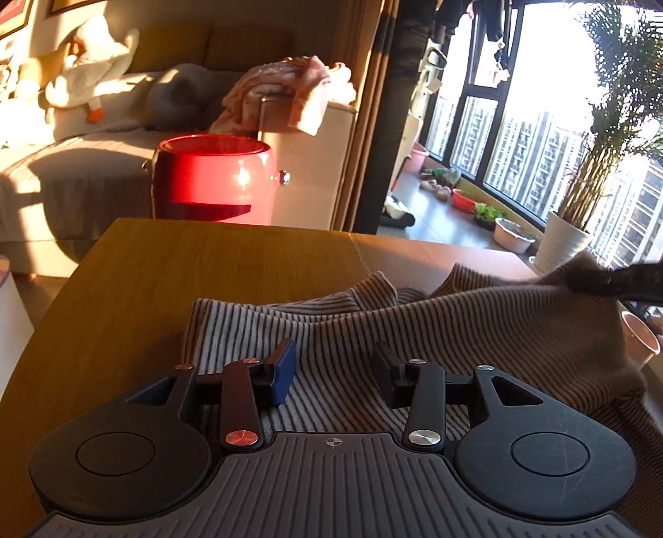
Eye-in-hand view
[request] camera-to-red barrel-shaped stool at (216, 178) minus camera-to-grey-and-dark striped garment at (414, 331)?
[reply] approx. 11.6 in
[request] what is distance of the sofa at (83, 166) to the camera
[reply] approx. 25.7 in
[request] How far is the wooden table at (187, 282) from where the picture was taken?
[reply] approx. 8.9 in
